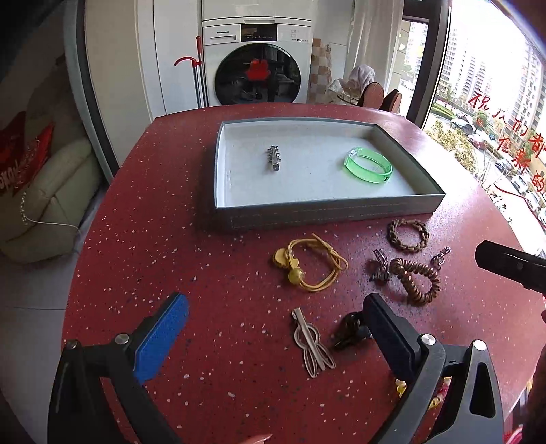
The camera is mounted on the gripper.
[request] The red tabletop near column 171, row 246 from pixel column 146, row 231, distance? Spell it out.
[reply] five centimetres
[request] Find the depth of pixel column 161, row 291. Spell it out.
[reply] sixteen centimetres
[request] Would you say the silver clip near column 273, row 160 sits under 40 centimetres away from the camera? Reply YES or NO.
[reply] YES
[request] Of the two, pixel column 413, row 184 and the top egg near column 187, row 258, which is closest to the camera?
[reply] not visible
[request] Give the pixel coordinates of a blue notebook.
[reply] can't see any blue notebook
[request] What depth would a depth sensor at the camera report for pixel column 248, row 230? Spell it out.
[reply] twenty-one centimetres
